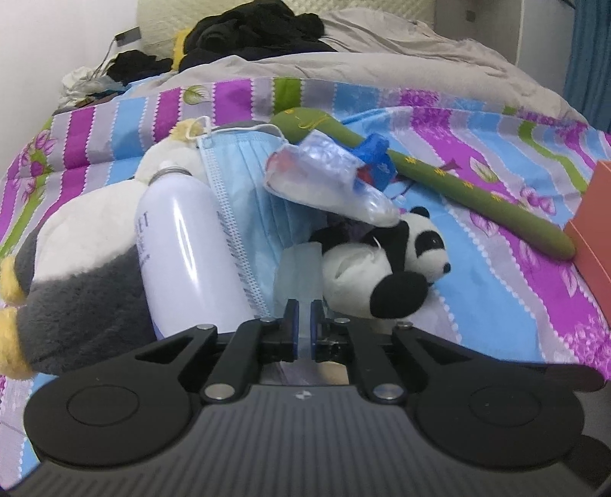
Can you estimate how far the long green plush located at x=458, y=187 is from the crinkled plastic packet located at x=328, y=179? 0.209 m.
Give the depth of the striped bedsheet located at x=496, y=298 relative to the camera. 0.207 m.
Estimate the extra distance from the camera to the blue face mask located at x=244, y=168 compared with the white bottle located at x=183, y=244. 0.065 m.
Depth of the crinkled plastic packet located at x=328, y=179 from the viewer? 0.171 m.
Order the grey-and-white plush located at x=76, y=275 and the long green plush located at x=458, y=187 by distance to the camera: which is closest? The grey-and-white plush.
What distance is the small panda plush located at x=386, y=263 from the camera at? 0.187 m.
